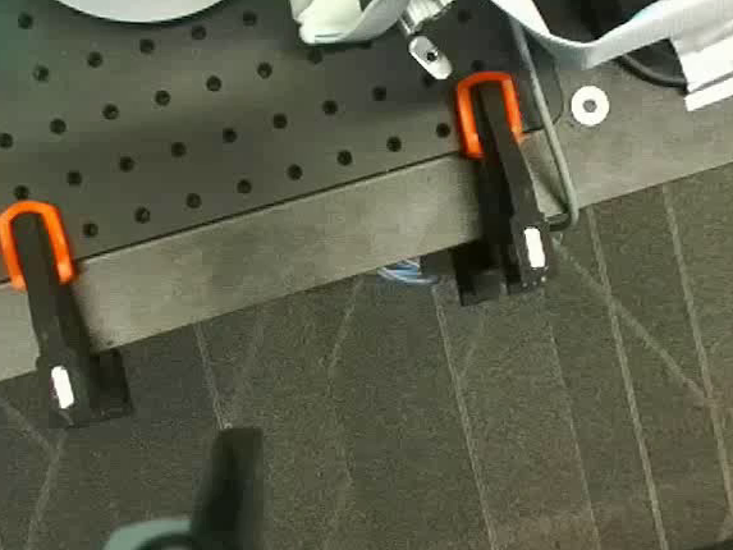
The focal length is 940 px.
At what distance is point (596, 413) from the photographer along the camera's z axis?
49.40 inches

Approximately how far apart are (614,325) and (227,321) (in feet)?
1.683

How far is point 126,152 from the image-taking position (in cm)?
45.0

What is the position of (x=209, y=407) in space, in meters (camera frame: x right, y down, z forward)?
(-0.202, 0.170, 1.188)

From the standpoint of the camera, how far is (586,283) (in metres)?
1.256

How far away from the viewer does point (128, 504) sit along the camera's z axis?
46.17 inches

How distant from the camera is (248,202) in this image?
457 mm

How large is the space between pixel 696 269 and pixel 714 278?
0.092 ft

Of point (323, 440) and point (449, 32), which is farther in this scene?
point (323, 440)

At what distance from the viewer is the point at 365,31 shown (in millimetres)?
446

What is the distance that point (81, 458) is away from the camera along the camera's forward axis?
3.829 ft

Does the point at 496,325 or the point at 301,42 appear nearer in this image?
the point at 301,42

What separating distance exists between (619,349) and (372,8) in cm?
92.9

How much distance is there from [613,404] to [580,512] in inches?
5.94

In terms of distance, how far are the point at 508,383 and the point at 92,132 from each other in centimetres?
87.8

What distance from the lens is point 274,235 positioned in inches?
18.17

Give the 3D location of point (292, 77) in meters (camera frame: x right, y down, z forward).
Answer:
(-0.036, -0.095, 0.461)

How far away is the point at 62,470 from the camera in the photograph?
1164mm

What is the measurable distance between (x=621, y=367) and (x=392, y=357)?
31.0 cm

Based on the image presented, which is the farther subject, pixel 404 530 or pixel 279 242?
pixel 404 530

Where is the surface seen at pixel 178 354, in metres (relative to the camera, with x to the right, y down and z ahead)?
(-0.240, 0.102, 1.185)
